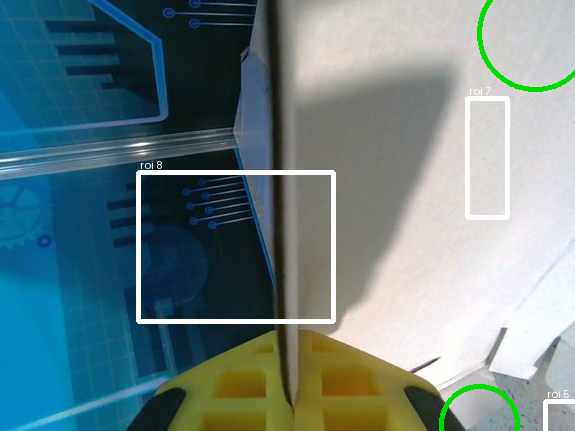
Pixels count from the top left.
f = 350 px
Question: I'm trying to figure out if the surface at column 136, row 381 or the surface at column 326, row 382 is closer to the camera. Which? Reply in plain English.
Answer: The surface at column 326, row 382, by the look of it.

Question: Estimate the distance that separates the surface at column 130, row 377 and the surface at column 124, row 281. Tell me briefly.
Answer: Close to 18.5 centimetres.

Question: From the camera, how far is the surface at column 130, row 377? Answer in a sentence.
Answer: It's roughly 65.9 centimetres from the lens.

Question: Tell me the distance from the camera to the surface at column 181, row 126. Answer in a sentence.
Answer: It's roughly 80.5 centimetres from the lens.

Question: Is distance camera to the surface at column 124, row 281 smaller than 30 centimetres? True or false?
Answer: false

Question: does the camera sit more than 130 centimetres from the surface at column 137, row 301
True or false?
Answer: false

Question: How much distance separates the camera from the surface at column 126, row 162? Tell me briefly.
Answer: Maybe 80.2 centimetres.

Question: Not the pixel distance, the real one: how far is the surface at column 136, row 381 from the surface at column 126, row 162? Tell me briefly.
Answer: Roughly 46.6 centimetres in a straight line.

